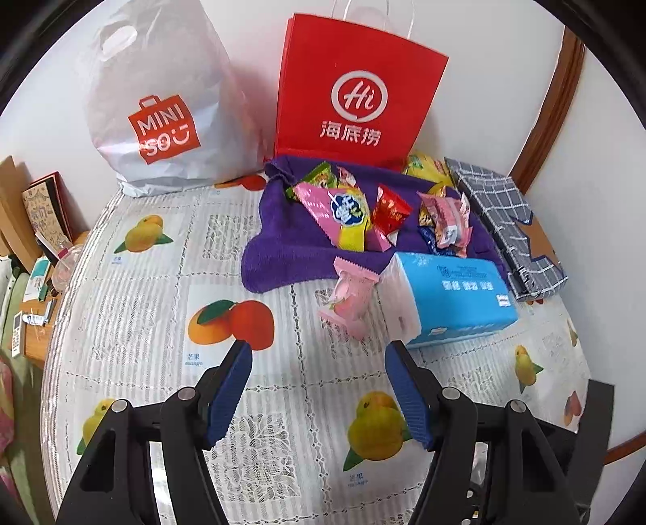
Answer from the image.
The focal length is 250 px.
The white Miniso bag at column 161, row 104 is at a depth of 199 mm.
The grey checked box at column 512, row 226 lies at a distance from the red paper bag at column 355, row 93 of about 424 mm.
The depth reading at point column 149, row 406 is 66 mm.
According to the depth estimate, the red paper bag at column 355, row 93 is 278 mm from the camera.
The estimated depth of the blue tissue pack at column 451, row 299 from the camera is 209 mm.
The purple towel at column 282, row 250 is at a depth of 237 mm.
